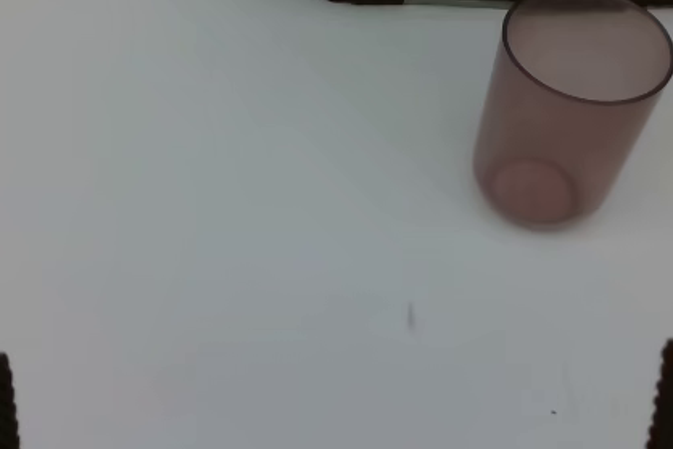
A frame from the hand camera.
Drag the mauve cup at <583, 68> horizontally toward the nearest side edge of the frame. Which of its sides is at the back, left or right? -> Left
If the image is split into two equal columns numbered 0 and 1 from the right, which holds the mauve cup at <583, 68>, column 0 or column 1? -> Column 0
